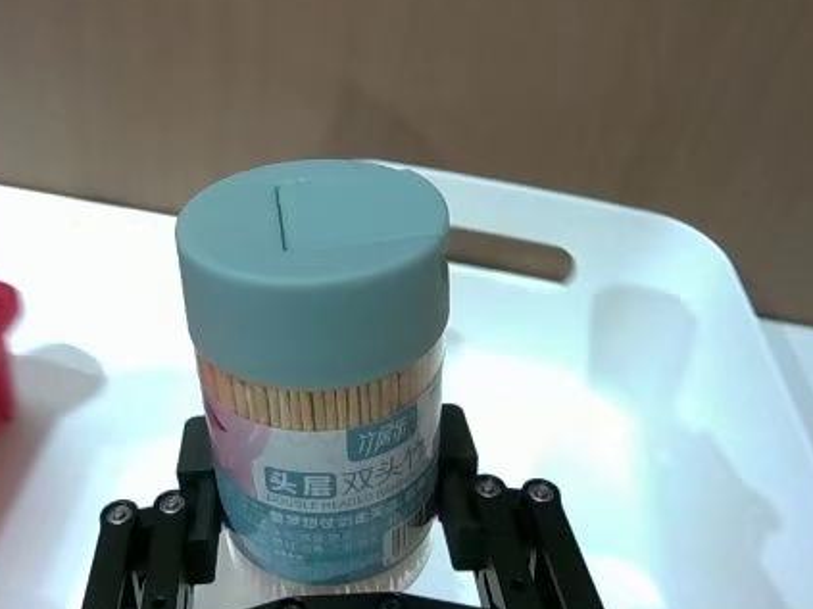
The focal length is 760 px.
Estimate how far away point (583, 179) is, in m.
0.458
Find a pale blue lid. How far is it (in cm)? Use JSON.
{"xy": [314, 267], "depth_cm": 10.7}
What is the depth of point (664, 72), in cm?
41.1
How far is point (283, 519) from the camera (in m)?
0.128
